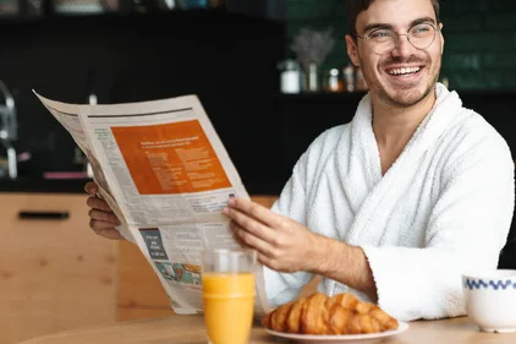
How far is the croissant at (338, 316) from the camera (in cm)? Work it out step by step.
Edge pixels: (262, 321), (398, 321)
Real span ~ 19.7 cm
Apparent span = 398 - 262 = 136 px
Focal length ~ 1140 px
Distance = focal length * real span / apparent span = 1140 * 19.7 / 136 = 165.1 cm
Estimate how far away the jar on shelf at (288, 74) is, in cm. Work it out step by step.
Edge pixels: (288, 58), (291, 94)
Real span ~ 14.7 cm
Apparent span = sqrt((291 - 288)**2 + (94 - 58)**2) = 36 px
Distance = focal length * real span / apparent span = 1140 * 14.7 / 36 = 465.5 cm
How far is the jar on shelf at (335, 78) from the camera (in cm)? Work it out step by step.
Edge pixels: (333, 67), (333, 92)
Real span ~ 9.9 cm
Apparent span = 92 - 67 = 25 px
Distance = focal length * real span / apparent span = 1140 * 9.9 / 25 = 451.4 cm
